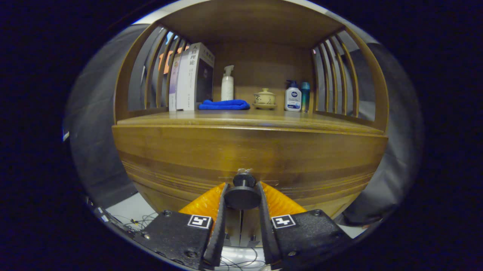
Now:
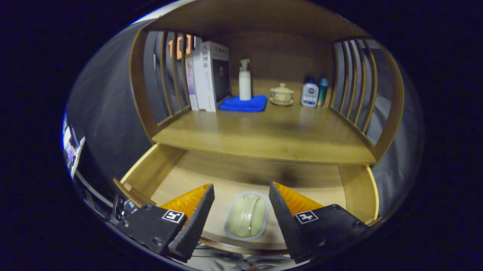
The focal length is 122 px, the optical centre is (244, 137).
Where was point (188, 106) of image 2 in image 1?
[165, 106]
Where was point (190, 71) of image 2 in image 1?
[175, 69]
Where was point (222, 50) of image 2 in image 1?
[209, 55]
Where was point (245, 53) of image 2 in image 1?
[229, 62]
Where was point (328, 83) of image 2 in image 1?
[310, 87]
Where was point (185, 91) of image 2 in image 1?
[165, 90]
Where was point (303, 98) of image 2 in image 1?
[287, 103]
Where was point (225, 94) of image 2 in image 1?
[206, 98]
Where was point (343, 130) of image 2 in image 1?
[336, 119]
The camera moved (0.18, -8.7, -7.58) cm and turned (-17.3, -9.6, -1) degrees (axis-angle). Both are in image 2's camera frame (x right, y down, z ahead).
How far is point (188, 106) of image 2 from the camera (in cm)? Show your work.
Same point in image 1: (165, 106)
Lens distortion: too large to triangulate
Estimated depth: about 37.6 cm
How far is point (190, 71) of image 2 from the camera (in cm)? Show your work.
Same point in image 1: (175, 69)
Lens distortion: too large to triangulate
Estimated depth: about 29.6 cm
